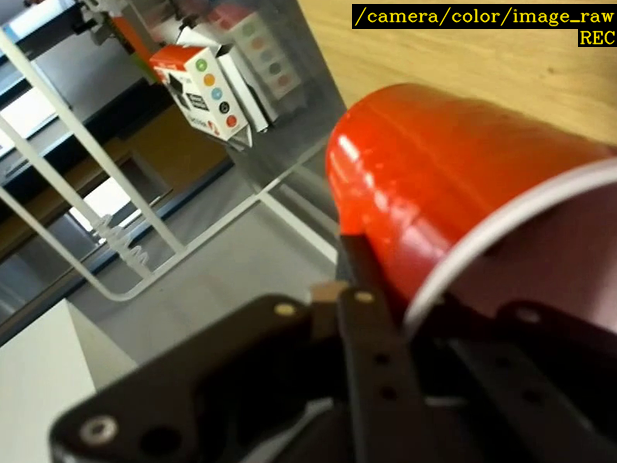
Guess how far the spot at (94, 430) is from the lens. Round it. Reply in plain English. The spot at (94, 430) lies at roughly 3 in from the camera.
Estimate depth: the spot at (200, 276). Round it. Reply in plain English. The depth of the spot at (200, 276) is 52 in.
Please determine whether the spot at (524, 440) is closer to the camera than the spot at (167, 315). yes
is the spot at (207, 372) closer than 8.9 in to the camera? yes
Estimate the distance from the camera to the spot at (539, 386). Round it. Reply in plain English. The spot at (539, 386) appears at a camera distance of 4 in.
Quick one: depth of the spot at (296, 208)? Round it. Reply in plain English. Looking through the camera, the spot at (296, 208) is about 50 in away.
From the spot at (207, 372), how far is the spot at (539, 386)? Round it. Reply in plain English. The straight-line distance between the spot at (207, 372) and the spot at (539, 386) is 2 in.
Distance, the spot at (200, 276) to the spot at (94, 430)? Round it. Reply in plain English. Taking depth into account, the spot at (200, 276) and the spot at (94, 430) are 50 in apart.
